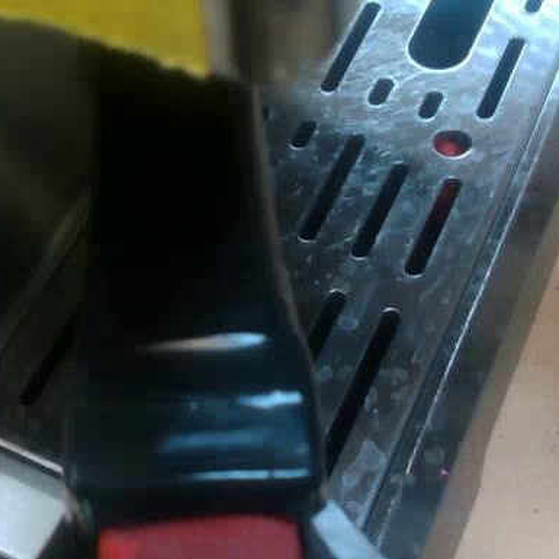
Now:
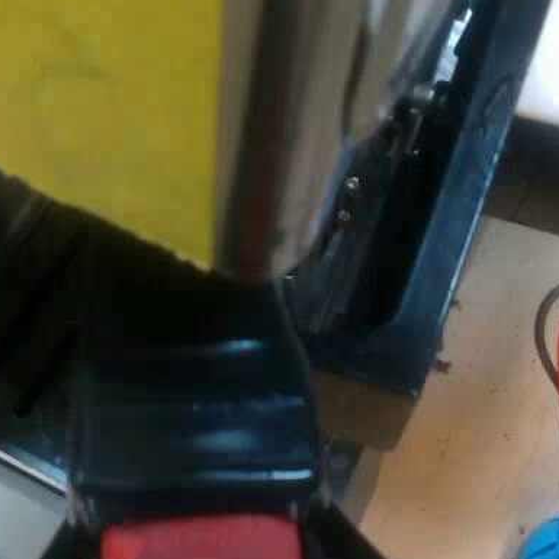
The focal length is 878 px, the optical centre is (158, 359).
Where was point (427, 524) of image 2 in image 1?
[542, 526]
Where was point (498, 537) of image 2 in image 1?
out of view
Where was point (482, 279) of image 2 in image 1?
out of view
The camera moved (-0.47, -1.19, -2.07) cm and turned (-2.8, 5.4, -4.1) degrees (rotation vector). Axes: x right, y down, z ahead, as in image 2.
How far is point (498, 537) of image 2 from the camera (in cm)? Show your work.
Match in image 1: out of view, so can't triangulate
Depth ≈ 29.4 cm
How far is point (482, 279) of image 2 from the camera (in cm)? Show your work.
Match in image 1: out of view, so can't triangulate
Depth ≈ 33.9 cm
